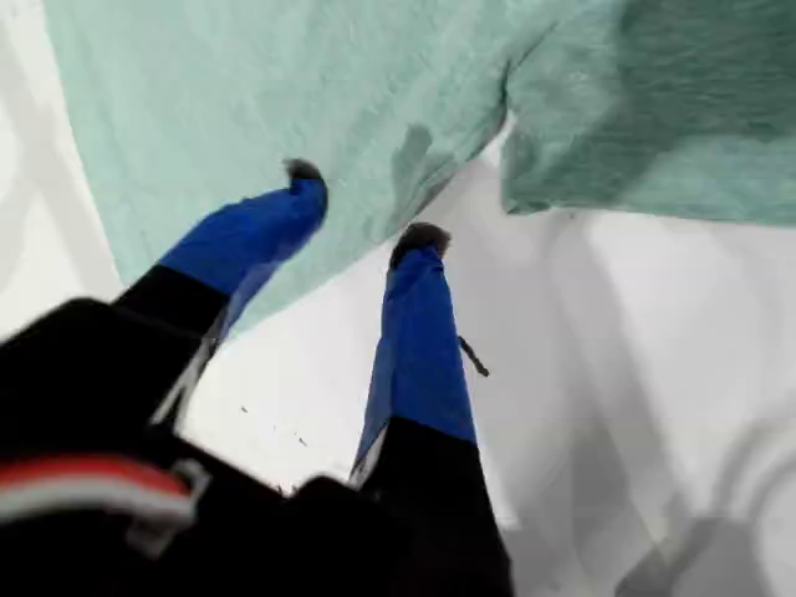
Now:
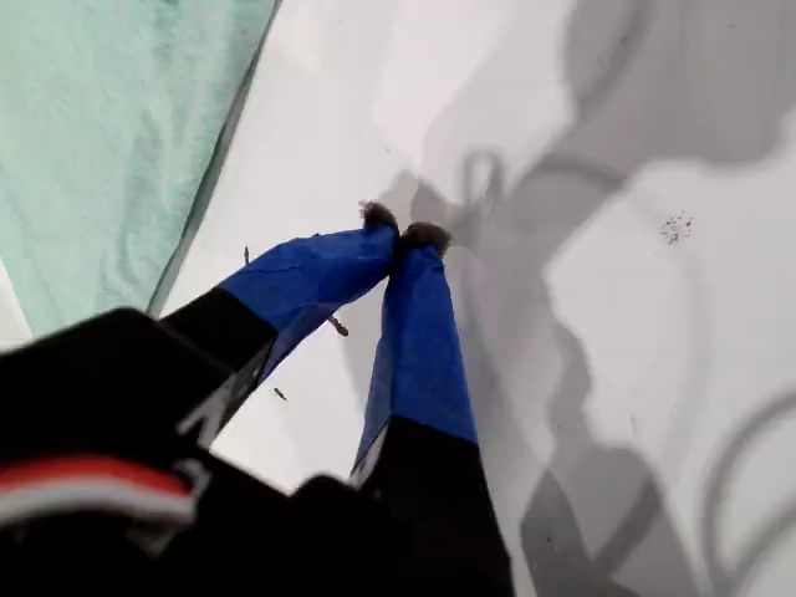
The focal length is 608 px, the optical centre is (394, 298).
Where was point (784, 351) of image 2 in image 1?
out of view
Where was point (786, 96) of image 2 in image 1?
out of view
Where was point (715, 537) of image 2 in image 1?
out of view
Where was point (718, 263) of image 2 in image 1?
out of view
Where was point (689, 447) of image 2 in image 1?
out of view
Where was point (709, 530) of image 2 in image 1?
out of view
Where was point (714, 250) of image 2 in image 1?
out of view
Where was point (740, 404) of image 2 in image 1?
out of view
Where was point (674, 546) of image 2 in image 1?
out of view
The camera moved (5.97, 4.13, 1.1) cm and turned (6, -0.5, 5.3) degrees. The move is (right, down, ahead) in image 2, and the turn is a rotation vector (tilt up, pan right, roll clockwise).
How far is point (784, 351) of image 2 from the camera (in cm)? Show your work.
Match in image 1: out of view, so can't triangulate
Estimated depth ~ 11.1 cm
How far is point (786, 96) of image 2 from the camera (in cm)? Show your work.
Match in image 1: out of view, so can't triangulate
Estimated depth ~ 10.3 cm
